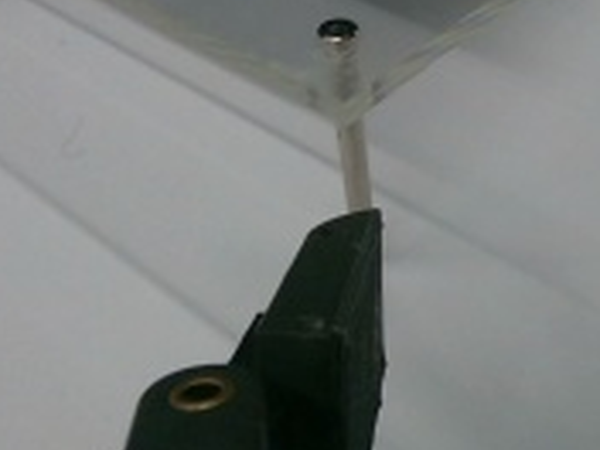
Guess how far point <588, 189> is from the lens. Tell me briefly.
Roughly 18.8 cm.

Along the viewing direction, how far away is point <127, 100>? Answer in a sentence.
It's about 25.6 cm away.

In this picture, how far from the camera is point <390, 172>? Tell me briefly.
Around 20.9 cm.

